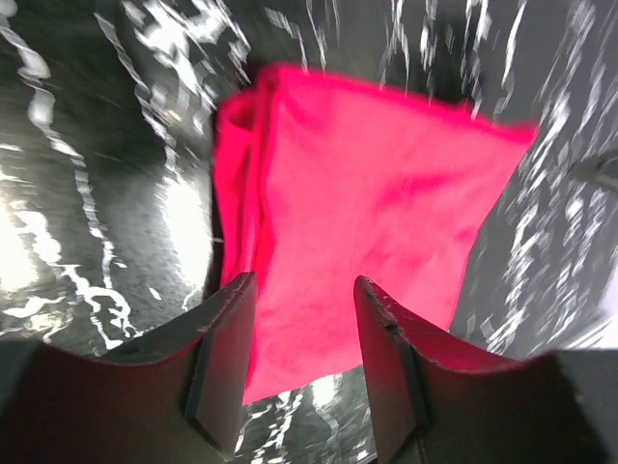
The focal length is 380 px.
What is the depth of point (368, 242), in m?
0.258
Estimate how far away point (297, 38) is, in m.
0.208
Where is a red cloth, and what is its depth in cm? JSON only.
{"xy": [346, 179], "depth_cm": 22.7}
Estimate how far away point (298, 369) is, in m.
0.261
